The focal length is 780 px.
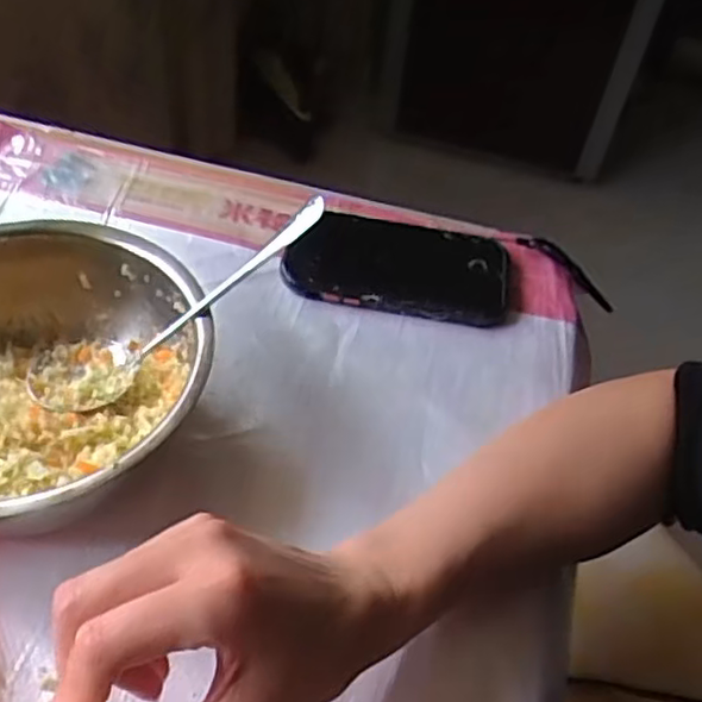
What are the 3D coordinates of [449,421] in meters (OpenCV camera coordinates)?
(0.059, 0.042, 0.467)

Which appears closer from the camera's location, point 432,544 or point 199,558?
point 199,558

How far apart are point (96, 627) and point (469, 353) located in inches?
12.35

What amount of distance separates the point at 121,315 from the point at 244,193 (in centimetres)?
17.3

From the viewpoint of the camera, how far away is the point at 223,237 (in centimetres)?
56.1

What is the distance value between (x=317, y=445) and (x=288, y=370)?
0.056 m

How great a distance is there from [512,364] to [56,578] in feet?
0.973

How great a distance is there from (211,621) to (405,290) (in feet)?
1.037

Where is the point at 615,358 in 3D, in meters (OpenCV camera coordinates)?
(0.632, 0.019, 1.866)

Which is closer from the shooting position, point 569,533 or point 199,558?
point 199,558

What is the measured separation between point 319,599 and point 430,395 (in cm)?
20.9

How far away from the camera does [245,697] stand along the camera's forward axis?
266 millimetres

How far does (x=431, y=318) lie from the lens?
51.9cm

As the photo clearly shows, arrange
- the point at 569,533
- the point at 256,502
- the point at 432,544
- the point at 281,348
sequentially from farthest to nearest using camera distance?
the point at 281,348 → the point at 256,502 → the point at 569,533 → the point at 432,544

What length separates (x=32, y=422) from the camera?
1.210ft

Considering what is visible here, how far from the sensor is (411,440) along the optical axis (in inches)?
17.76

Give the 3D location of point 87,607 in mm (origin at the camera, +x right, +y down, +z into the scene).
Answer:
(-88, 86, 258)

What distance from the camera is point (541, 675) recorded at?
371 millimetres

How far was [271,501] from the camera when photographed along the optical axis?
42.1 centimetres

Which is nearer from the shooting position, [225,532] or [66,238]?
[225,532]

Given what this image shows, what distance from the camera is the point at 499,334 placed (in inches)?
20.41

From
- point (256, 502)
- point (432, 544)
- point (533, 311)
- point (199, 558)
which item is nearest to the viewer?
point (199, 558)

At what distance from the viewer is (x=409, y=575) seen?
0.328m
